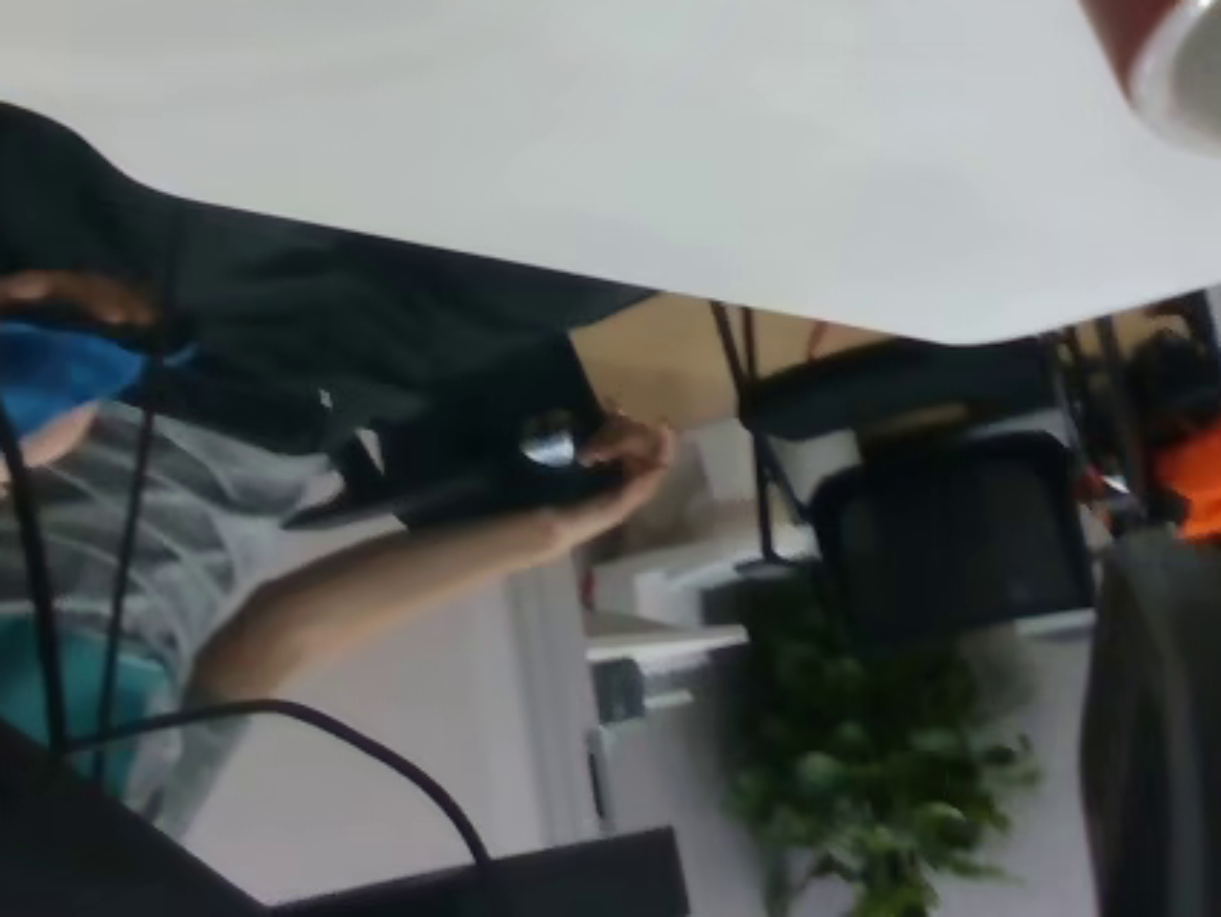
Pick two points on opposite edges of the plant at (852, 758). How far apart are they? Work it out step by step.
Real size ≈ 52.8 cm
Opposite edges: (737, 746), (1034, 777)
Apparent size = √((1034 - 737)² + (777 - 746)²) = 299 px
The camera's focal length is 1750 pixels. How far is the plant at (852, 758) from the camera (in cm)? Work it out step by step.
Depth = focal length × real size / apparent size = 1750 × 52.8 / 299 = 309.0 cm
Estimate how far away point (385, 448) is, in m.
1.32
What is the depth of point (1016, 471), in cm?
228.8
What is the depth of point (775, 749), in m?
3.10
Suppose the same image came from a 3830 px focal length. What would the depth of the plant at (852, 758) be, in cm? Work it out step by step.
Depth = focal length × real size / apparent size = 3830 × 52.8 / 299 = 676.3 cm
